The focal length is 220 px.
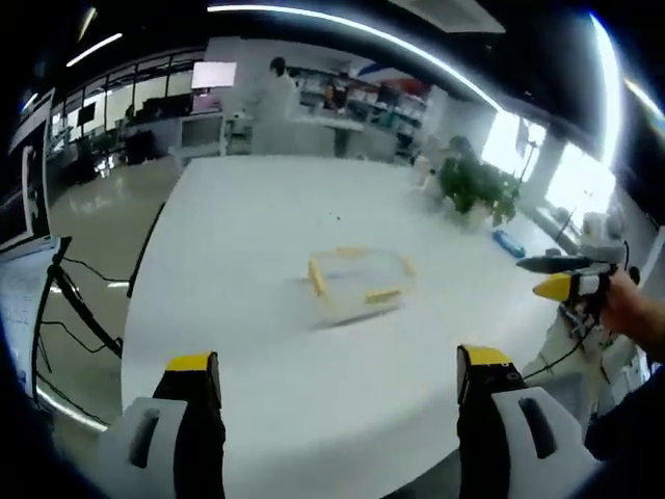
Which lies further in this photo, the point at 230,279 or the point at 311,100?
the point at 311,100

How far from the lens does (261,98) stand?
173.4cm

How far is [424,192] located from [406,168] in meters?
0.398

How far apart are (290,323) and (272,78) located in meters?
2.309

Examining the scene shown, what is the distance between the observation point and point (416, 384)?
282 millimetres

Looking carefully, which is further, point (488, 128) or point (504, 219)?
point (488, 128)

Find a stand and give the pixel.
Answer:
(73,301)

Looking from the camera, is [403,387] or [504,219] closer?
[403,387]

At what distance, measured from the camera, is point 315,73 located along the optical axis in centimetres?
347.6

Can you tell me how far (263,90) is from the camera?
1690 millimetres

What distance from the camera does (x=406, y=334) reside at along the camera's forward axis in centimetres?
35.6

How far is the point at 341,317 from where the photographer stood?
1.184 feet

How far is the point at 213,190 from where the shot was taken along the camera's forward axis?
2.003ft

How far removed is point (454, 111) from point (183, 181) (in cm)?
644.9

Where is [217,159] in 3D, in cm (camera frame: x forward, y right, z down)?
(85.2, -56.3, -42.2)

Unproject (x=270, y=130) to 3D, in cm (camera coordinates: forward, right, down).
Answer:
(92.8, -33.2, -58.5)

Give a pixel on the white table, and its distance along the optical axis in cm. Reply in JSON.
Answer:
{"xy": [260, 219], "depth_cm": 53.4}

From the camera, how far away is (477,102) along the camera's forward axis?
3.941 meters

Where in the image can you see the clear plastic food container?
(356,283)

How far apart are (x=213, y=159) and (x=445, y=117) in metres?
6.187
